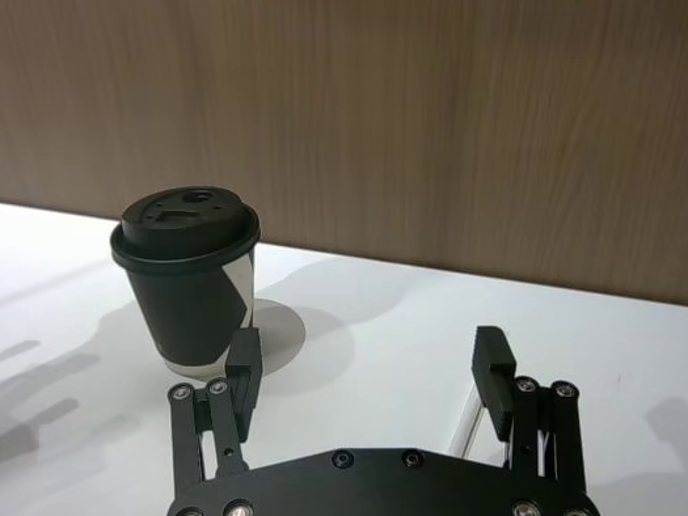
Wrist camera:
Query: Camera-to-surface at [435, 181] range?
Result: About 16.2 inches
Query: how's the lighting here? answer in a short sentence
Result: it's brightly lit, with several soft shadows falling across the scene.
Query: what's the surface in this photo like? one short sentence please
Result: it's a smooth white surface, like a tabletop.
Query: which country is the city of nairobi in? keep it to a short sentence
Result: nairobi is in kenya.
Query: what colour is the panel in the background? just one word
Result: brown
